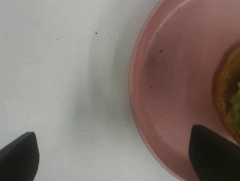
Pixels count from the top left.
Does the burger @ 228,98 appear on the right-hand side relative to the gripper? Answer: yes
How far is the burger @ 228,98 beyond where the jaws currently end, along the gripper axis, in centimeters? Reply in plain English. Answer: Still 8.4 centimeters.
